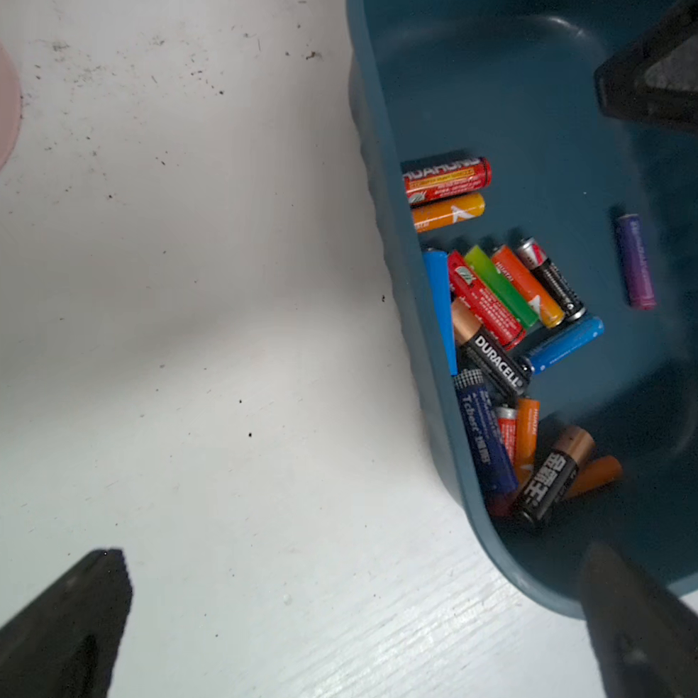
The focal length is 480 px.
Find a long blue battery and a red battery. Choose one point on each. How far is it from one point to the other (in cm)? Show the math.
Long blue battery: pixel (494, 467), depth ≈ 20.6 cm
Red battery: pixel (466, 286), depth ≈ 21.2 cm
Difference in the image plane ≈ 7.4 cm
Depth difference = 21.2 − 20.6 = 0.6 cm
Total distance = √(difference in the image plane² + depth difference²) = √(7.4² + 0.6²) = 7.4 cm
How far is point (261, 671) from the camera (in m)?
0.188
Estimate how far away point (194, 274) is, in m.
0.201
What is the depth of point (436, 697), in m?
0.198
